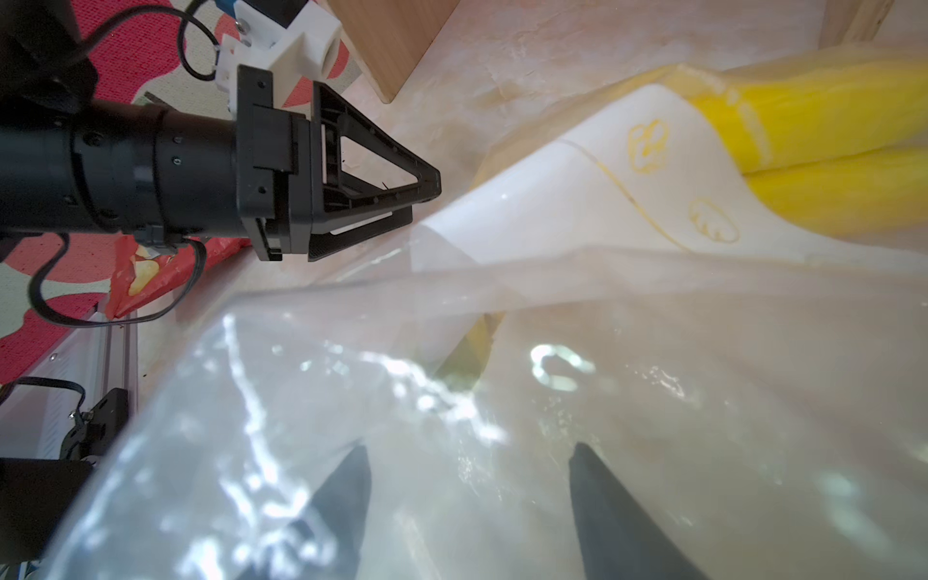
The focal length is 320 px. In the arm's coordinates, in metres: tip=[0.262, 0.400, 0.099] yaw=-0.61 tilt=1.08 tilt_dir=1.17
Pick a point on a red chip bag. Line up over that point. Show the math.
Red chip bag: at (146, 276)
Spot straight below the gripper: (530, 482)
Offset right in the image ≈ -0.382 m
Offset up in the image ≈ 0.178 m
Image right, in the arm's axes = (cos(yaw), sin(yaw)) = (cos(-0.61), sin(-0.61)) = (0.820, -0.573)
Image up, in the arm's axes = (-sin(yaw), cos(yaw)) = (0.573, 0.820)
Move = offset right * image right + offset up * image up = -0.382 * (0.820, -0.573) + 0.178 * (0.573, 0.820) = (-0.211, 0.365) m
Target = tip + move = (0.262, 0.400) + (-0.211, 0.365) = (0.051, 0.765) m
Length of the move = sqrt((-0.211)^2 + 0.365^2) = 0.422 m
Lined up before the move (within 0.02 m)? 0.422 >= 0.02, so no
